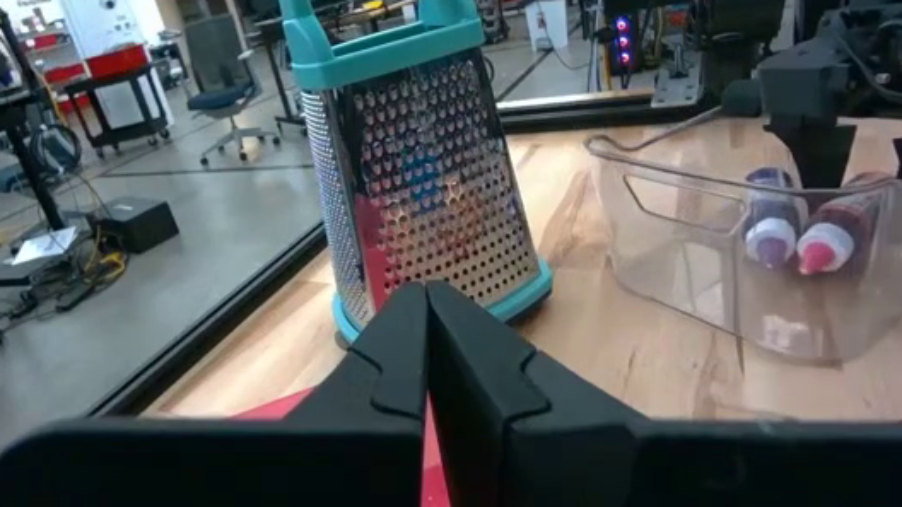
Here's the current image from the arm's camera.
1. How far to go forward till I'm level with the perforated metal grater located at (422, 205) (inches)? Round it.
~9 in
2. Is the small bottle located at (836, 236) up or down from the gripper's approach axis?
Down
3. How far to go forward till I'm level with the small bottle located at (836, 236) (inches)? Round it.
~6 in
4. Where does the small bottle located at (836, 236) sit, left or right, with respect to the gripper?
Right
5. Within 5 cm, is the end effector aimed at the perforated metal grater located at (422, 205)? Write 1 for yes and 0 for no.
0
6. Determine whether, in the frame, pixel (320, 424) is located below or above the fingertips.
Below
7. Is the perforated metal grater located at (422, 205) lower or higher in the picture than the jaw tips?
Higher
